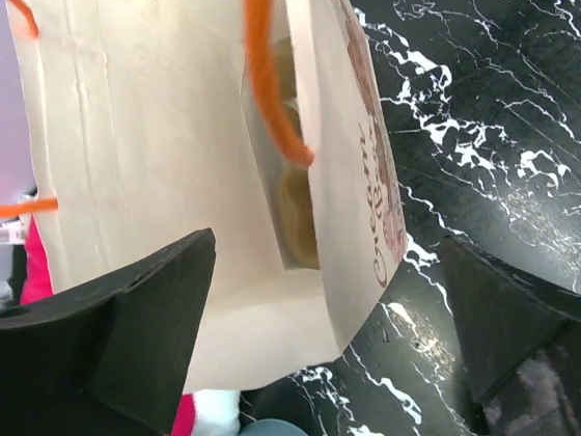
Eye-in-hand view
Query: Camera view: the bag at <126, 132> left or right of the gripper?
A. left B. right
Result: A
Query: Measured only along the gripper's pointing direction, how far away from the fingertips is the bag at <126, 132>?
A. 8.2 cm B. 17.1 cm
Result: A
